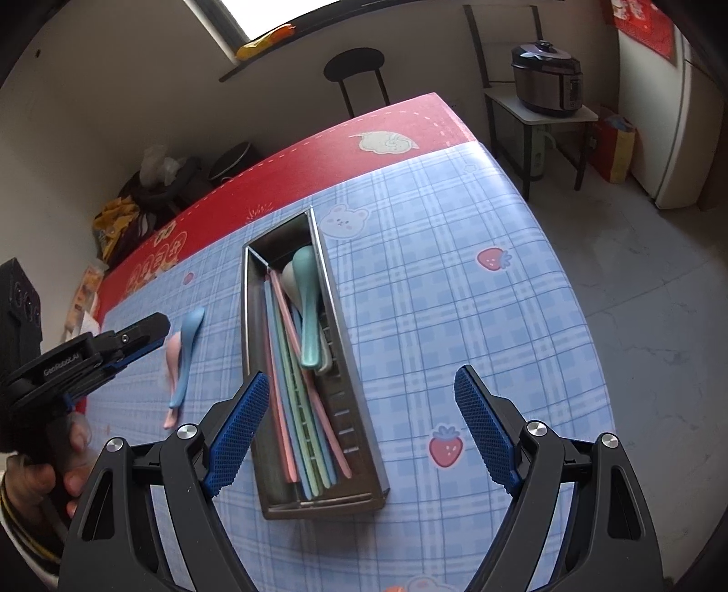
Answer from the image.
<question>What's the depth to the long steel tray at column 351, row 410 (cm)?</question>
<answer>17.1 centimeters.</answer>
<question>How far away from the viewer does pixel column 538, row 329 sit (cm)?</question>
<answer>17.8 centimeters.</answer>
<question>How far away from the viewer does pixel column 241, row 525 sit (cm)?</question>
<answer>18.9 centimeters.</answer>
